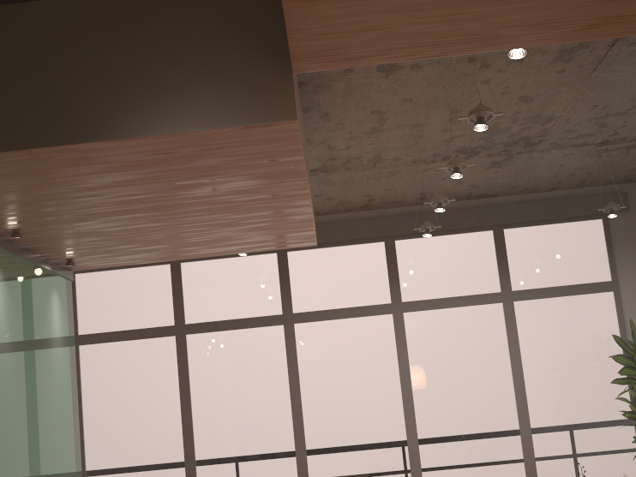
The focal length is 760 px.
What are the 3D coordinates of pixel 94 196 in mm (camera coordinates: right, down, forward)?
(-996, -186, 3389)

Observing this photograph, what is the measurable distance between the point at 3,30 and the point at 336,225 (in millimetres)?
4540

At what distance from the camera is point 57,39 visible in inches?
113

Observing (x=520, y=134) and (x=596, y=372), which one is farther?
(x=596, y=372)

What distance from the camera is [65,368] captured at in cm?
453

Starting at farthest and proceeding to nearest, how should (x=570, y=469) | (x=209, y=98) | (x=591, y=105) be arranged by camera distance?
(x=570, y=469), (x=591, y=105), (x=209, y=98)

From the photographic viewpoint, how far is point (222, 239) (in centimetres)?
443

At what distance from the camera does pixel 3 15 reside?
9.47ft

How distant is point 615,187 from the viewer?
7.20 m

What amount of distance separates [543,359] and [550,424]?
589mm

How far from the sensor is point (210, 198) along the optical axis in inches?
142

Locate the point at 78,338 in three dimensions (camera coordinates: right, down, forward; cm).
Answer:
(-226, 94, 704)

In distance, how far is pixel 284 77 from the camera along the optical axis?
2.80m

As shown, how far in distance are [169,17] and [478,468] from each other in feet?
17.0

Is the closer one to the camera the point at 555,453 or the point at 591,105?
the point at 591,105

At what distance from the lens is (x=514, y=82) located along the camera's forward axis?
463cm

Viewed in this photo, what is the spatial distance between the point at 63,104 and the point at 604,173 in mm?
5288

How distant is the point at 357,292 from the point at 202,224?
3209mm

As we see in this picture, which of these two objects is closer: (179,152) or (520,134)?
(179,152)

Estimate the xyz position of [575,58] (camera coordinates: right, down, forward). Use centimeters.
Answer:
(145, -101, 439)

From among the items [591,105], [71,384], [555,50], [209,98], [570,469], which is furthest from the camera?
[570,469]

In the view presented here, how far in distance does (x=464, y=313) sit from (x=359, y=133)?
8.26 feet

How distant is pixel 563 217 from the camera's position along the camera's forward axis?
23.3 ft
